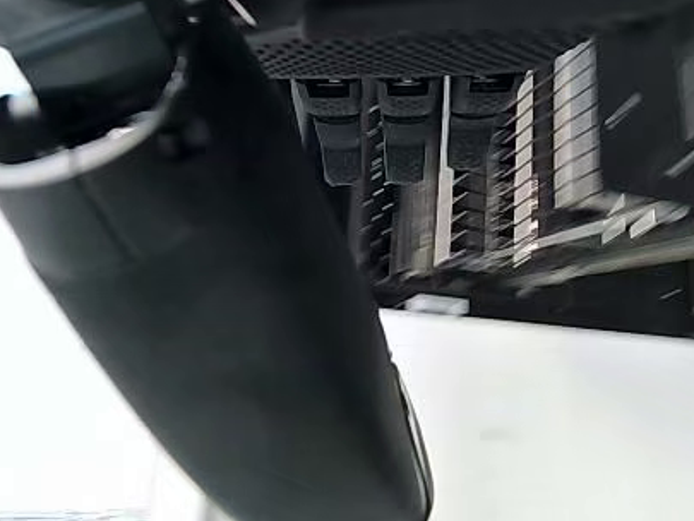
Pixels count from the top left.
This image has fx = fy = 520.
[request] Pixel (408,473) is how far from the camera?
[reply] Roughly 8.6 cm from the viewpoint.
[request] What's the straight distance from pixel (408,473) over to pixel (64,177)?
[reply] Approximately 6.7 cm.
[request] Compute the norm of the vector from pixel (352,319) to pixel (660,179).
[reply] 21.1 cm
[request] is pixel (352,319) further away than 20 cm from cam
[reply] No
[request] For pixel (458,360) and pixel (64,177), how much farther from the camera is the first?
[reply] Roughly 48.8 cm.
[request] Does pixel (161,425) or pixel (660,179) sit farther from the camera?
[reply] Pixel (660,179), by depth.
